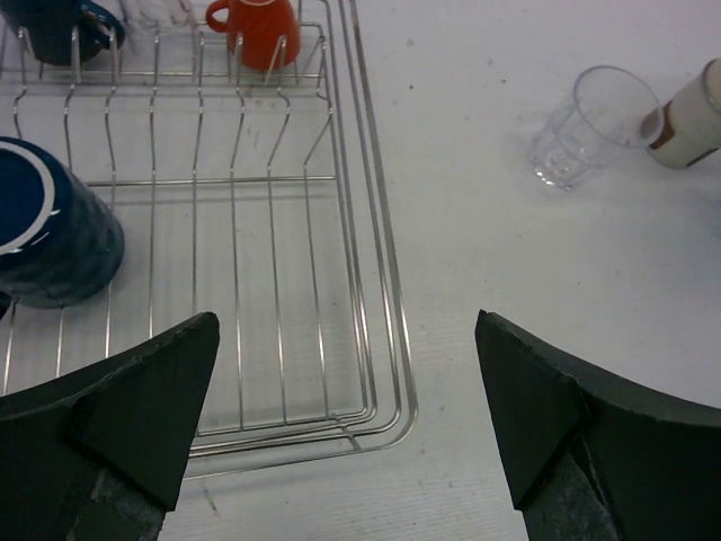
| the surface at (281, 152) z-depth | 40 cm. |
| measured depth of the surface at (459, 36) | 48 cm. |
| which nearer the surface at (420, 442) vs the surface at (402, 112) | The surface at (420, 442). |
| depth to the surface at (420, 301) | 38 cm. |
